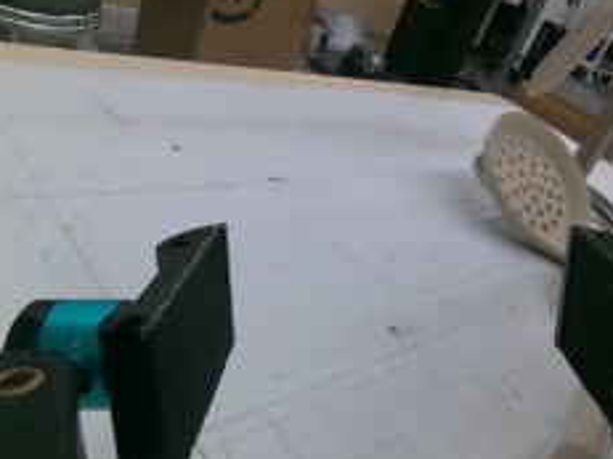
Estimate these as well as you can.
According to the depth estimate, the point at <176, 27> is 177.2 centimetres from the camera.
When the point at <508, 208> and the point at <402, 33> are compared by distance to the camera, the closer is the point at <508, 208>.
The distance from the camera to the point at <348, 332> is 23.7 centimetres.
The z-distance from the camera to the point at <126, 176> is 27.9 centimetres.
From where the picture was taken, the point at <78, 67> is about 35.8 centimetres away.
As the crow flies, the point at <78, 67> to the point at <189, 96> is 6.7 centimetres.
